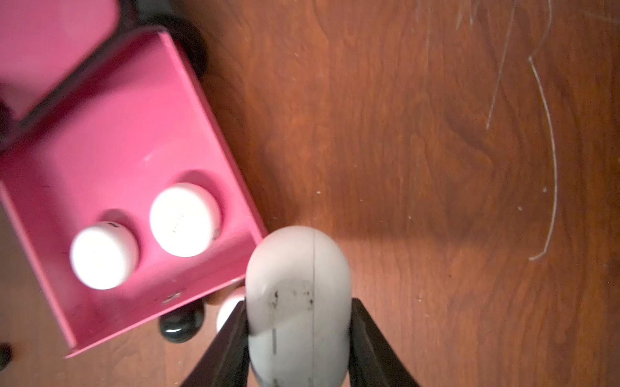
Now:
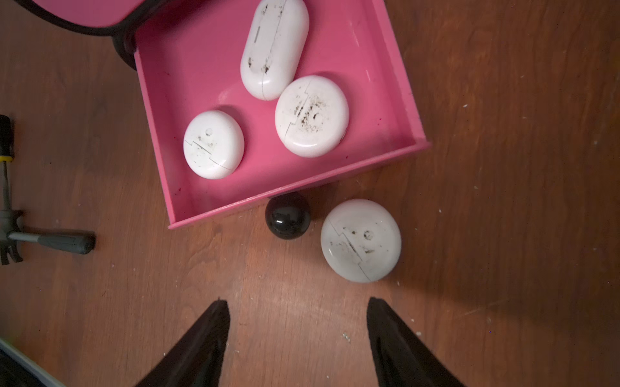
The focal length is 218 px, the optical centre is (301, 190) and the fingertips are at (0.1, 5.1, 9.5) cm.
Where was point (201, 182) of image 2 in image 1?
[101, 291]
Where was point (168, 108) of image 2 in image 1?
[51, 222]
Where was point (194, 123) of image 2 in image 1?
[79, 240]
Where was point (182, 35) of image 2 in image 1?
[55, 143]
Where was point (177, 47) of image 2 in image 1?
[51, 156]
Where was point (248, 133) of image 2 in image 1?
[140, 233]
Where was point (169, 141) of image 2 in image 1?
[57, 258]
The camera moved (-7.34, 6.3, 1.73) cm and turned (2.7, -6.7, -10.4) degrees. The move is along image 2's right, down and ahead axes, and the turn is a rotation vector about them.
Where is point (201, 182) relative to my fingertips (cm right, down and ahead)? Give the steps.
Match in image 1: (101, 291)
Lens distortion: small, but non-square pixels can throw off triangulation
Depth ~ 18.8 cm
Right of the camera = (x - centre x) * depth / focal length = (201 - 301) * 18.8 / 218 = -8.6 cm
Down from the camera = (y - centre y) * depth / focal length = (182 - 190) * 18.8 / 218 = -0.7 cm
Offset = (right, down, depth) - fingertips = (-8.6, -0.7, 18.8) - (0.1, 5.1, 9.5) = (-8.7, -5.8, 9.3) cm
Between the fingers? no
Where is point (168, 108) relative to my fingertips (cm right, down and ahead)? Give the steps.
Match in image 1: (51, 222)
Lens distortion: small, but non-square pixels can throw off triangulation
Depth ~ 18.3 cm
Right of the camera ~ -11.2 cm
Down from the camera ~ -6.5 cm
Offset = (right, down, depth) - fingertips = (-11.2, -6.5, 18.3) - (0.1, 5.1, 9.5) = (-11.3, -11.6, 8.8) cm
Between the fingers? no
